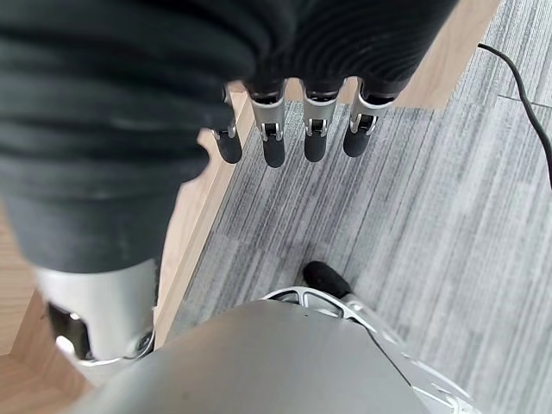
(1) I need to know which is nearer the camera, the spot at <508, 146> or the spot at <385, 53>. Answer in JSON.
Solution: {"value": "spot at <385, 53>"}
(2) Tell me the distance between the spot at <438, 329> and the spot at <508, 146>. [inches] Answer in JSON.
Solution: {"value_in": 15.9}
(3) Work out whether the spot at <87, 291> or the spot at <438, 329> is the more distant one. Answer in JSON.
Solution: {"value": "spot at <438, 329>"}
